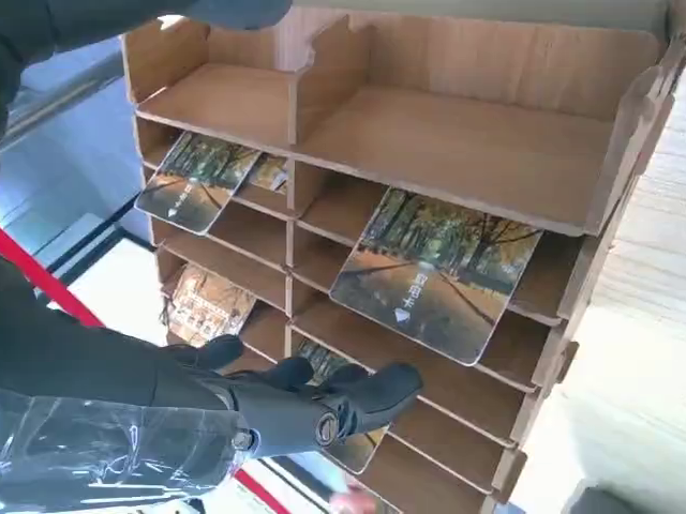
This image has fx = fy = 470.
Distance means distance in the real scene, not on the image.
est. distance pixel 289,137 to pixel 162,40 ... 76 mm
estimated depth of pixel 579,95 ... 121 mm
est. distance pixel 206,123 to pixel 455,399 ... 113 mm
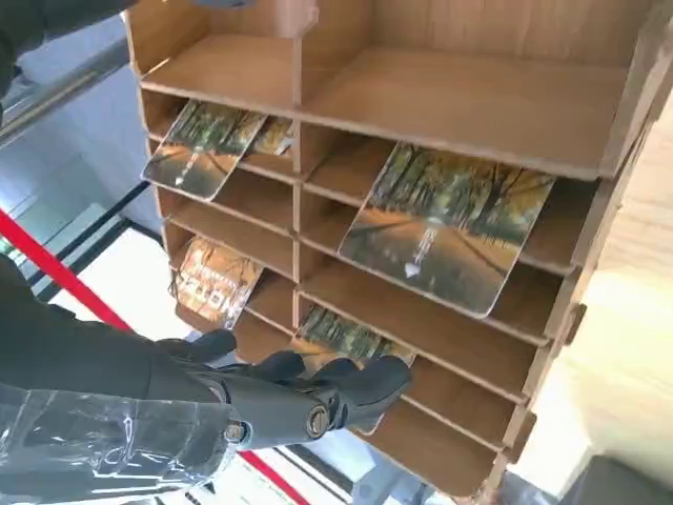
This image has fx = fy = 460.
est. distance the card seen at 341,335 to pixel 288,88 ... 82 mm
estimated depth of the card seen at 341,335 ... 158 mm
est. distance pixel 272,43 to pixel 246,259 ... 81 mm
